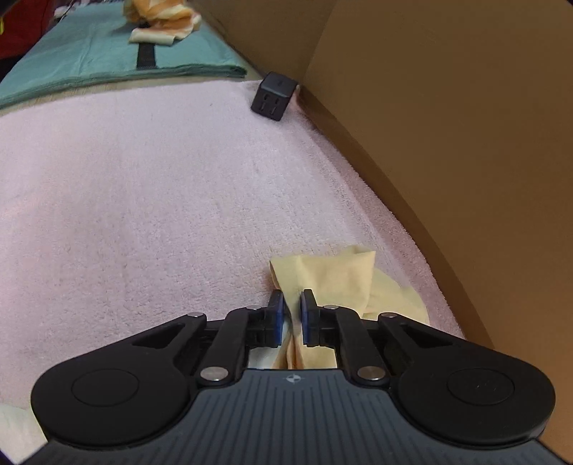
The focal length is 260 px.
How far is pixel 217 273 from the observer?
167mm

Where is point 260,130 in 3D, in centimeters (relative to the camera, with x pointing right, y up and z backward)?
(-3.3, 11.2, -27.7)

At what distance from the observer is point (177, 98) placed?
0.261 metres

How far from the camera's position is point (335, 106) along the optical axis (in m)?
0.284

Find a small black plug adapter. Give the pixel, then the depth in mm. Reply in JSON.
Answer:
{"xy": [273, 96], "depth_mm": 276}

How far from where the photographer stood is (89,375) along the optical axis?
44mm

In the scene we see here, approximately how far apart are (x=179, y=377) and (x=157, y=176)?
18.0cm

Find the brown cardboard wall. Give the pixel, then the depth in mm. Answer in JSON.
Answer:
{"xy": [447, 125], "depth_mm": 184}

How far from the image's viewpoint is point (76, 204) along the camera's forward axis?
14.9 cm

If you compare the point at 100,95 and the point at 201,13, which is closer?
the point at 100,95

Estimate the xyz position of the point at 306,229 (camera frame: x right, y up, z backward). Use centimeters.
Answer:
(1.2, 0.3, -21.7)

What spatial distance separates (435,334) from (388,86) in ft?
0.764

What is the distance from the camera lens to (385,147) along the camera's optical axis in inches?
9.72

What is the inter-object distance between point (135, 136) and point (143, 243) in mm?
119

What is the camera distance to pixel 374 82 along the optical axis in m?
0.230

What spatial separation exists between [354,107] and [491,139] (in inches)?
5.99

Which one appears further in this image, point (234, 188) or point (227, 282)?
point (234, 188)

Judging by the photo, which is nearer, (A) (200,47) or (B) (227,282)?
(B) (227,282)

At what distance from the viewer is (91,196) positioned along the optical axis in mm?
158
